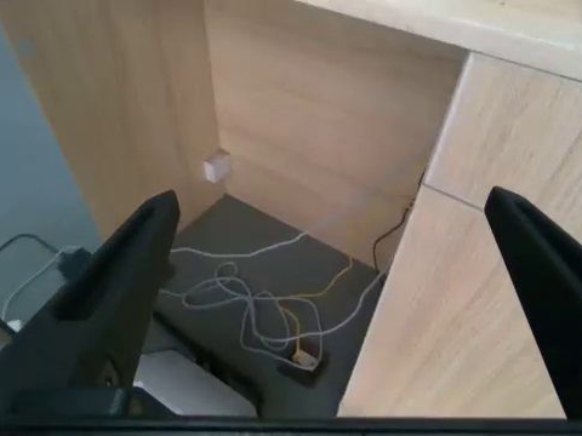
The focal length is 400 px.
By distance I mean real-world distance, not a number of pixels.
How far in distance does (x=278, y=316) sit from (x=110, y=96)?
75.4cm

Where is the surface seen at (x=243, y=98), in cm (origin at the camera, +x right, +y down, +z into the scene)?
(-14.0, -35.3, 119.5)

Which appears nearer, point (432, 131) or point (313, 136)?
point (432, 131)

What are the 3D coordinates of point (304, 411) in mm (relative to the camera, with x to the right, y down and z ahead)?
(38, 511, 1057)

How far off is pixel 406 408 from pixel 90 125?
2.986 feet

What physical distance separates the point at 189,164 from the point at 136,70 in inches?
14.35

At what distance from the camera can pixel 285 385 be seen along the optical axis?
1.11 metres

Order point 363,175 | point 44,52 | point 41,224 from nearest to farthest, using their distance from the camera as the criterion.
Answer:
point 44,52
point 363,175
point 41,224

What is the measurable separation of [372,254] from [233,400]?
0.61 m

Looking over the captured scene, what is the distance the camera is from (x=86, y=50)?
0.86 m

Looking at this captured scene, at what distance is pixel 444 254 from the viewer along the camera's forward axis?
42.0 cm

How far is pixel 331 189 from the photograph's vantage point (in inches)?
48.24

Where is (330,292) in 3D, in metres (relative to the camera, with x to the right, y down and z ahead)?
(0.127, 0.238, 1.273)

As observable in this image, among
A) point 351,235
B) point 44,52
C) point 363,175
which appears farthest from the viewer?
point 351,235

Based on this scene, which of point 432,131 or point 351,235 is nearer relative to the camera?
point 432,131

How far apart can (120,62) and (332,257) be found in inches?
33.04

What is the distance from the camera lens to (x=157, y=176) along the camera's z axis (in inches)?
47.17

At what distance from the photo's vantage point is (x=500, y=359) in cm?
48.5

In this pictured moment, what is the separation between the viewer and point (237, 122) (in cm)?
127.7

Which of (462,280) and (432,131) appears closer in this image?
(462,280)

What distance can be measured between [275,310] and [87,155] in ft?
2.21

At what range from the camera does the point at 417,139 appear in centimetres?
94.7

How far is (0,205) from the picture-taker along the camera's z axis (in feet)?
4.95
